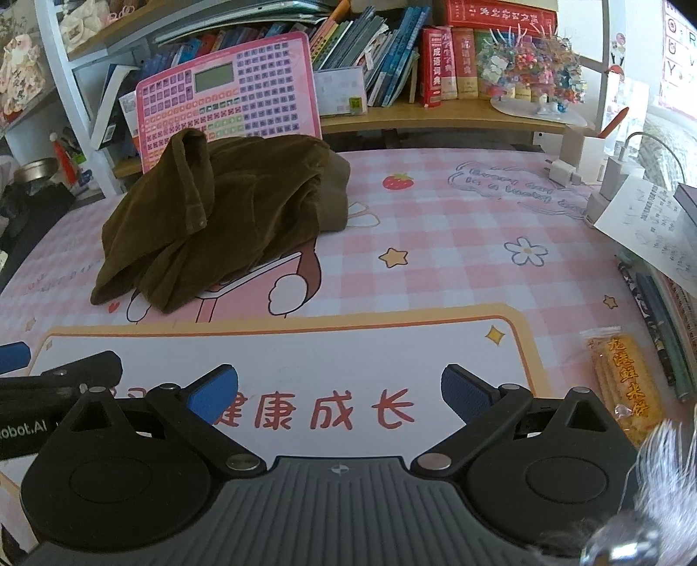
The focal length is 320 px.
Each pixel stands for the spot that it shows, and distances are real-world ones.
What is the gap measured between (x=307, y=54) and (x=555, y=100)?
0.407 meters

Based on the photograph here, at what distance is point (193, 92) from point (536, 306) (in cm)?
54.2

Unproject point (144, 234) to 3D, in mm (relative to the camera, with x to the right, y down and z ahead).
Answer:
(-183, -53, 268)

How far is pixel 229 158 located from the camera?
1.015 ft

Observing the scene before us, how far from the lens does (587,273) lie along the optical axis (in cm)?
23.1

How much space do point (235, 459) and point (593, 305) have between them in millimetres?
278

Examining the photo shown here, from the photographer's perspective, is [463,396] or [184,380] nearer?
[463,396]

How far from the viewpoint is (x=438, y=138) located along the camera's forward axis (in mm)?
532

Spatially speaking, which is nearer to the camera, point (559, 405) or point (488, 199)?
point (559, 405)

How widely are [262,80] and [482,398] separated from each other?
19.53 inches

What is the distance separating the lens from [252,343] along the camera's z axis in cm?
23.5

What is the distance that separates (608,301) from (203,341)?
34.2 cm

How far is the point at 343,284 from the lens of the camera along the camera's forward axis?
26.5cm

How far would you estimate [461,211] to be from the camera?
0.313 m

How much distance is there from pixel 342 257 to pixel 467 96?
447mm

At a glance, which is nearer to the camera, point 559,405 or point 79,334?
point 559,405

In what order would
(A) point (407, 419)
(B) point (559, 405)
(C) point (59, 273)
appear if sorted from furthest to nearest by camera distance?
(C) point (59, 273), (A) point (407, 419), (B) point (559, 405)

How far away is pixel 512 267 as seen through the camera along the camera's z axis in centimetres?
25.0

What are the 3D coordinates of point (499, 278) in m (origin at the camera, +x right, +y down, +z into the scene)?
(0.133, -0.009, 0.244)

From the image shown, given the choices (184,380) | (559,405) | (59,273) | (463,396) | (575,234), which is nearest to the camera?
(559,405)

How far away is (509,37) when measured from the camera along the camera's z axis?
33.4cm

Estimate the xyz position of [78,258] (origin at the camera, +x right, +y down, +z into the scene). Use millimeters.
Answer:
(-403, -48, 386)

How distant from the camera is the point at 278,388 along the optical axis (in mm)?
206
